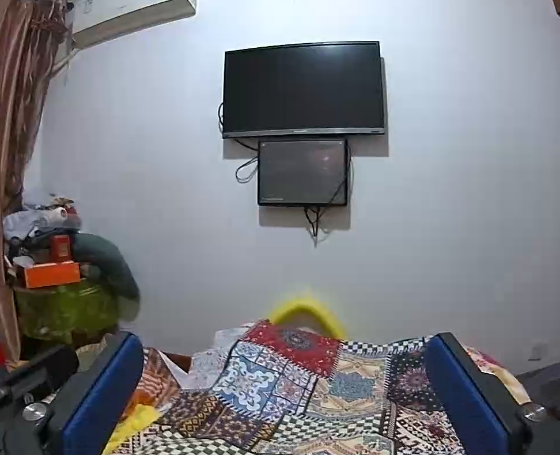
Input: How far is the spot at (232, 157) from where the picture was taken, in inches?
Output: 66.2in
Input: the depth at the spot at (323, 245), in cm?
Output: 161.3cm
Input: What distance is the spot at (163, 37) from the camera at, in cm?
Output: 172.9cm
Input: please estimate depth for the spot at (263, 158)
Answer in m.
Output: 1.576m
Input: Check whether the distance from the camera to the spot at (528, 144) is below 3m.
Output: Yep
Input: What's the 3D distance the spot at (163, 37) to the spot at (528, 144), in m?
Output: 1.986m
